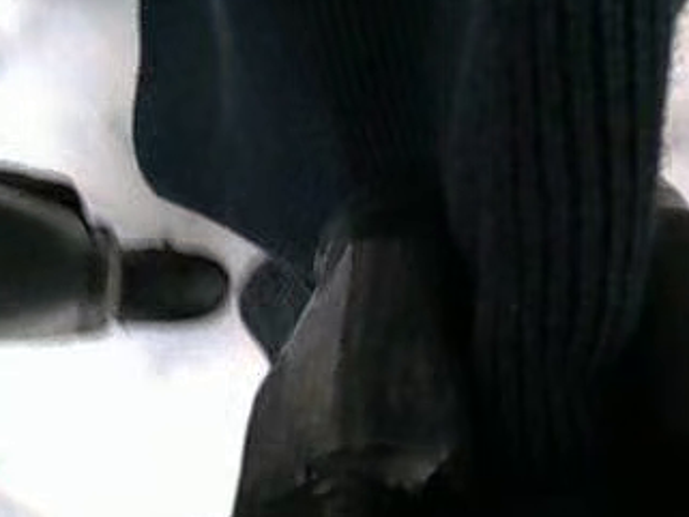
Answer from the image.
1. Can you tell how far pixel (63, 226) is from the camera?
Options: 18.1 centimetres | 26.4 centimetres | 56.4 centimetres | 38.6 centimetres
38.6 centimetres
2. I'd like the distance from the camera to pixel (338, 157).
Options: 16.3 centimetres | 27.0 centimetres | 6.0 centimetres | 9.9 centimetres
9.9 centimetres
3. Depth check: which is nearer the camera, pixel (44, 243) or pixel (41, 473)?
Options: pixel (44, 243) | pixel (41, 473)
pixel (44, 243)
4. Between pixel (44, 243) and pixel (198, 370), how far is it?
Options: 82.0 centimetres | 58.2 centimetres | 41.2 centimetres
41.2 centimetres
